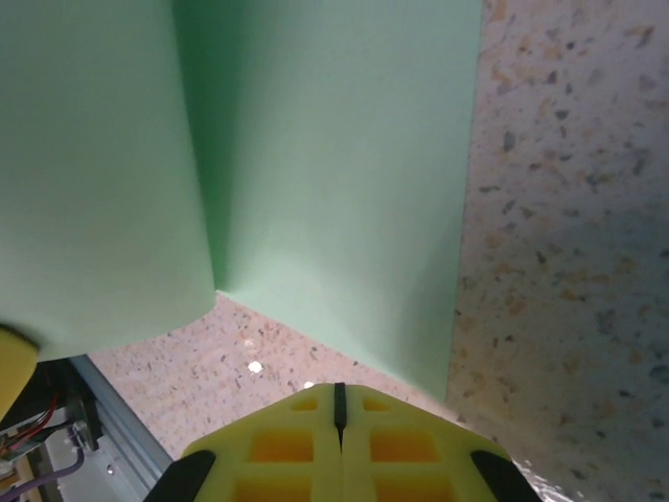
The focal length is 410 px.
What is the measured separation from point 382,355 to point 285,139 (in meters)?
0.061

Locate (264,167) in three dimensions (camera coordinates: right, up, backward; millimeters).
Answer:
(-20, 25, -116)

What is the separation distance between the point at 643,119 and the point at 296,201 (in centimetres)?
7.7

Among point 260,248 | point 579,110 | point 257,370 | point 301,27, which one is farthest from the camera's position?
point 257,370

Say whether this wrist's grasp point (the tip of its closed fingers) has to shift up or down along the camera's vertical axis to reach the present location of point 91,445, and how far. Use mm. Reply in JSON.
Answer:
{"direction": "down", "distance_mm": 147}

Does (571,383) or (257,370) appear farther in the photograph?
(257,370)

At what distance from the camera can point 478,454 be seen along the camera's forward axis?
61 millimetres

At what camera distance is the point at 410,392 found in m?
0.101

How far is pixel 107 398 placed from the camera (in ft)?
1.088

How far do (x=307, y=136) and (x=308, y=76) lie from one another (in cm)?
1.4

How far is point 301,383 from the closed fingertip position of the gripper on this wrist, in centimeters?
4.2

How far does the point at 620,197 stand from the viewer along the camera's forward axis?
61mm

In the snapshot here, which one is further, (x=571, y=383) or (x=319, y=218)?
(x=319, y=218)

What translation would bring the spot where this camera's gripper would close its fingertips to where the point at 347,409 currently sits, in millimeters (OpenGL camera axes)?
(1, 6, 16)

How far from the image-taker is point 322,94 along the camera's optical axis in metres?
0.095

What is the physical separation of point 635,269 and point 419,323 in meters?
0.044

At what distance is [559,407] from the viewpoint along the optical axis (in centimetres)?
7.6

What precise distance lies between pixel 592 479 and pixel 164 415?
0.227 metres

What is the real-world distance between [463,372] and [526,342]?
0.055ft

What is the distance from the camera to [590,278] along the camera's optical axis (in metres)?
0.067

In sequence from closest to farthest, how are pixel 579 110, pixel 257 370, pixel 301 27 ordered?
pixel 579 110
pixel 301 27
pixel 257 370

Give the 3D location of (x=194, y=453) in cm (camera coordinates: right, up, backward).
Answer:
(-2.2, -3.0, -6.2)

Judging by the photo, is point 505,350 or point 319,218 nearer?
point 505,350

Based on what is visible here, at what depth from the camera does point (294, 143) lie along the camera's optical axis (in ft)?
0.347

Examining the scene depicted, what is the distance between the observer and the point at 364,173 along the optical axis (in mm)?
93

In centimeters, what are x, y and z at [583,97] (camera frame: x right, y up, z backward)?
(3.7, 2.4, -6.1)

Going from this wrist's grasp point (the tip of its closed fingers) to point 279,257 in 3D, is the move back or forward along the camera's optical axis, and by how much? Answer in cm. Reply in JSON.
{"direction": "forward", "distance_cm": 3.0}
